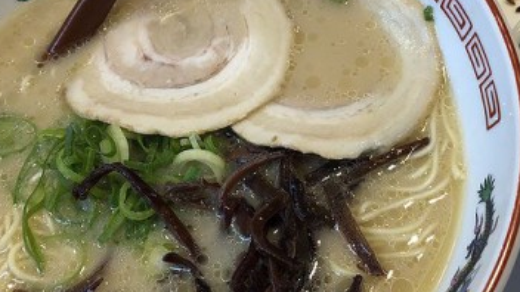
What distance is the chashu pork slice @ x=186, y=64 from the camera at? A rough figure will do. Its depth is about 351 millimeters.
What distance is the spot at x=396, y=196 from the camera at? A rough figure will do. Its depth is about 331 millimeters.
What distance is the spot at x=457, y=77 from the camera at? A rough figure will do. Its depth is about 339 millimeters.
What distance is the spot at x=9, y=37 from the camera at? A rough figure will do. Its depth is about 360 millimeters.
